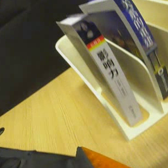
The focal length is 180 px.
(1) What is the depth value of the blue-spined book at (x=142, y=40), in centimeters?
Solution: Around 28.1 centimeters
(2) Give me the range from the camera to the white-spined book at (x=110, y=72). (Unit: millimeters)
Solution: Around 299 millimeters
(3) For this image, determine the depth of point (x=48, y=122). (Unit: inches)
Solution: Around 20.3 inches
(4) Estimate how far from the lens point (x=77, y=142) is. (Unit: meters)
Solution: Around 0.388 meters
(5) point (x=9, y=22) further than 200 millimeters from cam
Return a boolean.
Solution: True
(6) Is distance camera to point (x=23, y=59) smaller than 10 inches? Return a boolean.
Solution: False
